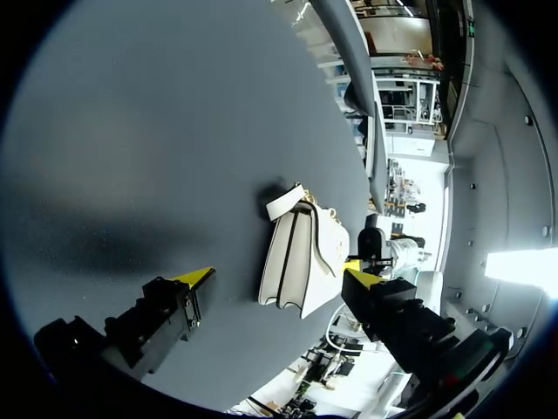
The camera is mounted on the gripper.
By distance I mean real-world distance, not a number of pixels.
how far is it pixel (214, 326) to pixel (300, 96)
About 328 millimeters apart.
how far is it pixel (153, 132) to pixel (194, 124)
About 36 millimeters apart.
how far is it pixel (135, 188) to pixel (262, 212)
About 139 millimeters apart.
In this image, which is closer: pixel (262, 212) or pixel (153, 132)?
Pixel (153, 132) is in front.
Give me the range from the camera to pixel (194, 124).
127 millimeters or so.
